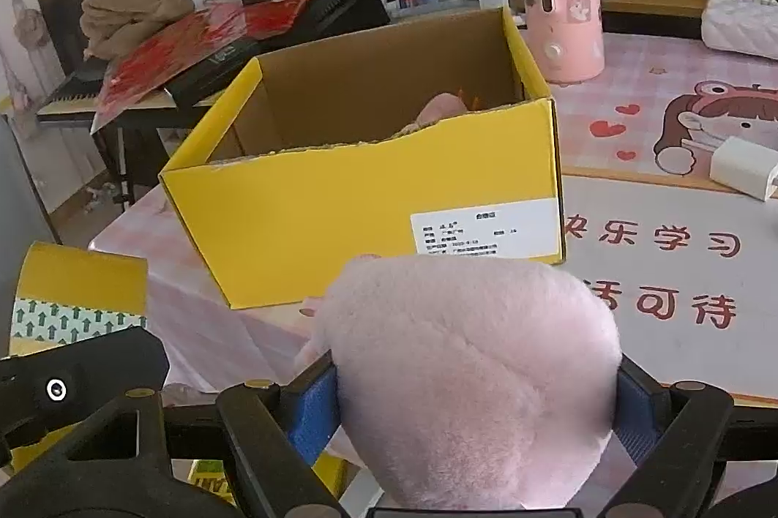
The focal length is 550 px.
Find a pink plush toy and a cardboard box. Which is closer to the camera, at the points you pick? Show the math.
Pink plush toy: pixel (477, 372), depth ≈ 10.8 cm
Cardboard box: pixel (294, 177), depth ≈ 30.0 cm
Depths: 10.8 < 30.0
Closer: pink plush toy
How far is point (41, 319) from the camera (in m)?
0.112
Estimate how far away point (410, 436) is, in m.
0.108
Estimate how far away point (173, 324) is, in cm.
45.7
